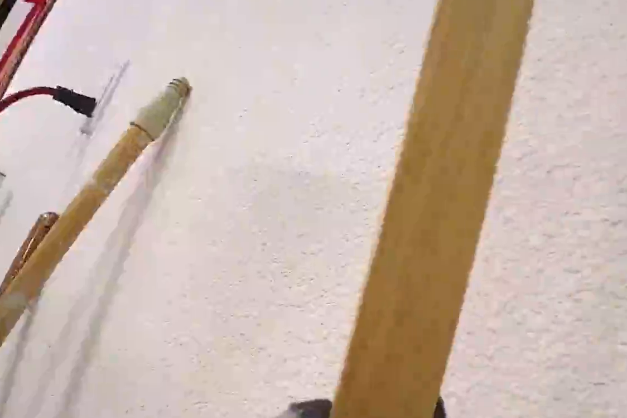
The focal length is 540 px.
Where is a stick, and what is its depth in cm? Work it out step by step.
Position in the image: (409, 311)
Edges: (393, 180), (486, 205)
Apparent size = sqrt((486 - 393)^2 + (205 - 180)^2) = 96 px
Actual size ≈ 1.9 cm
Distance from the camera = focal length * actual size / apparent size = 540 * 1.9 / 96 = 10.7 cm
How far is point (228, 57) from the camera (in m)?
0.511
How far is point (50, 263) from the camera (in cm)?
47.9
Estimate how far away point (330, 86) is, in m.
0.381
